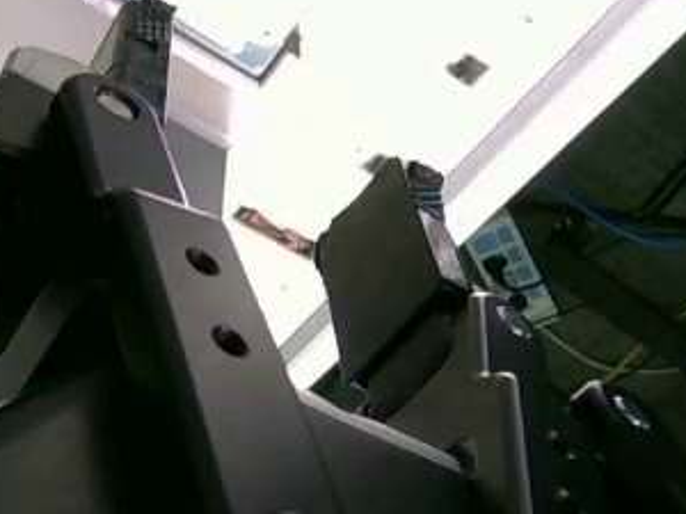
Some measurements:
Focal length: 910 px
Based on this photo, what's the distance between the spot at pixel (463, 275) and the spot at pixel (593, 307)?
A. 1367 mm
B. 795 mm
Answer:
A
Tell me how far it is between the spot at pixel (367, 71) and the spot at pixel (568, 231).
A. 3514 mm
B. 1145 mm
C. 653 mm
D. 2006 mm
Answer:
B
Is the spot at pixel (275, 277) more than 700 mm from where the picture was taken?
A. No
B. Yes
Answer:
A
The spot at pixel (426, 218) is it farther from camera than the spot at pixel (593, 307)?
A. Yes
B. No
Answer:
B
